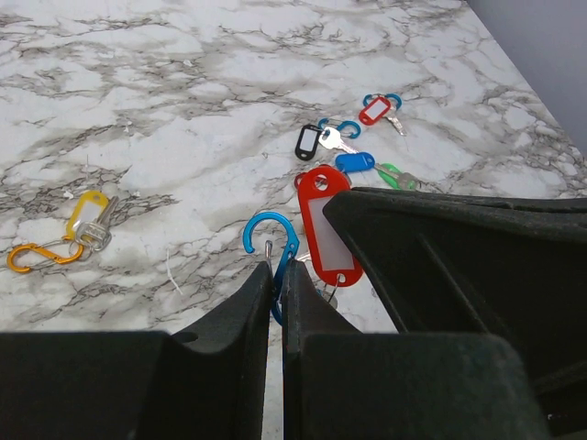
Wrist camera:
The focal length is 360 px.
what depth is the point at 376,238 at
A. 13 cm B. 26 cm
A
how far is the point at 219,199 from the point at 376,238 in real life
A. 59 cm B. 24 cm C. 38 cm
B
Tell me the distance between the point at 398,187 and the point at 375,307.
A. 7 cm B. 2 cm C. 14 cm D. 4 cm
C
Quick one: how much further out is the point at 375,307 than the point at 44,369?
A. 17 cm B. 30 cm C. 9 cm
B
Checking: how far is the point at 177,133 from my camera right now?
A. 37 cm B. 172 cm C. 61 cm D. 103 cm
A
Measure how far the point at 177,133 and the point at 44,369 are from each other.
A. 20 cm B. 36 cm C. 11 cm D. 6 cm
B
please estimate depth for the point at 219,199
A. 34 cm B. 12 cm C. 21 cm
A
